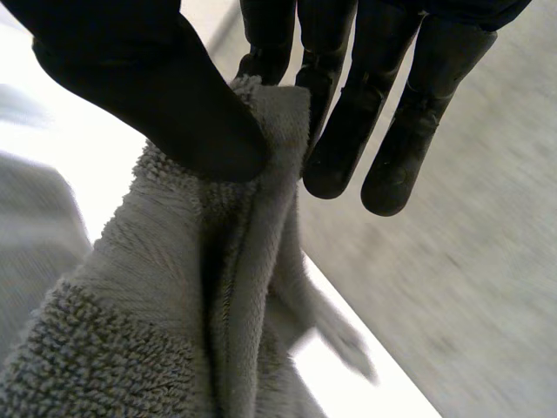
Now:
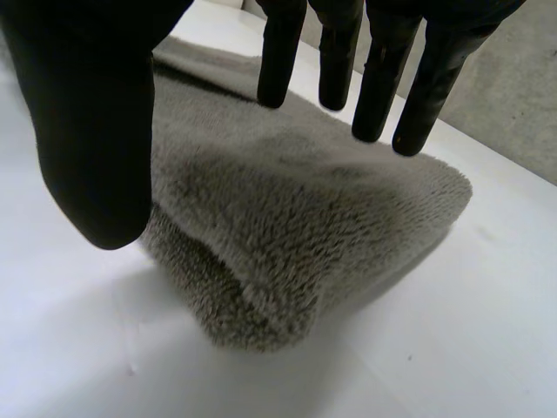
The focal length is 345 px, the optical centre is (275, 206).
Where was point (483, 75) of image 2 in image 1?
[367, 247]
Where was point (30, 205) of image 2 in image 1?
out of view
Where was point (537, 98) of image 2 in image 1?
[406, 286]
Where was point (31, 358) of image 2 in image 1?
out of view
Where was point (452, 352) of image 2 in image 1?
out of view
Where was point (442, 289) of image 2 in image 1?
out of view
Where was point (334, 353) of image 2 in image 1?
out of view
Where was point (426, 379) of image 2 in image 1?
out of view
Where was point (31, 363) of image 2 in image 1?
out of view
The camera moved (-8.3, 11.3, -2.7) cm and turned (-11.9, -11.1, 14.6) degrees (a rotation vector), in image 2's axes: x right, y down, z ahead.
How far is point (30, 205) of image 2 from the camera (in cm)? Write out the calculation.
Match in image 1: out of view, so can't triangulate
Depth by eye ≈ 14.9 cm
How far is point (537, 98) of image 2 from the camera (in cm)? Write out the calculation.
Match in image 1: (406, 286)
Lens distortion: small
With the camera's turn undone = (406, 286) rotated by (11.9, 11.1, -14.6) degrees = (495, 171)
Shift in y = 171 - 98 = 73 px
Pixels from centre = 171 - 206 = -35 px
Depth = (focal length * move down - pixels from centre * move ahead) / shift = (345 * 11.3 - (-35) * (-2.7)) / 73 = (3898.5 - 94.5) / 73 = 3804 / 73 = 52.1 cm
